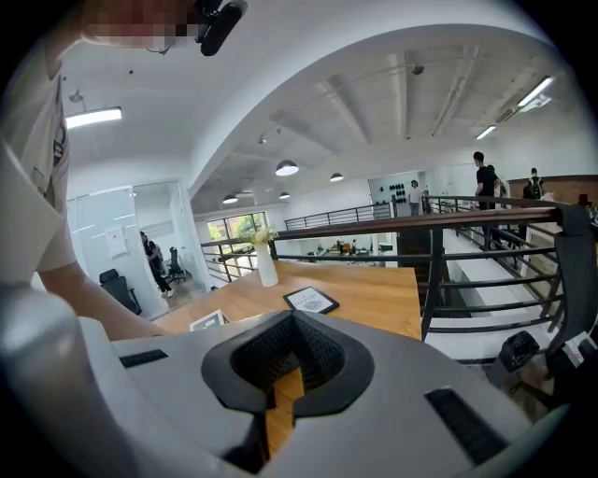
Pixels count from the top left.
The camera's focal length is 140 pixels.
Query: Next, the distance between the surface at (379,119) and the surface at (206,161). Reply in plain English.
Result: Looks like 5.03 m.
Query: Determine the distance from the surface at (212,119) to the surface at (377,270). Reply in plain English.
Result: I get 2.58 m.
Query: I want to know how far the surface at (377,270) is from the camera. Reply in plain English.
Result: 0.69 m or so.
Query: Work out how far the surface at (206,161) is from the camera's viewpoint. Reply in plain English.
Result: It's 1.73 m away.
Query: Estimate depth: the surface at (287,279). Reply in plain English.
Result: 0.85 m, roughly.
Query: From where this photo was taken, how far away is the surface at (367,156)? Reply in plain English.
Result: Around 5.22 m.
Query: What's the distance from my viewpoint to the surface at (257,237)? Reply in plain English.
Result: Somewhere near 0.72 m.
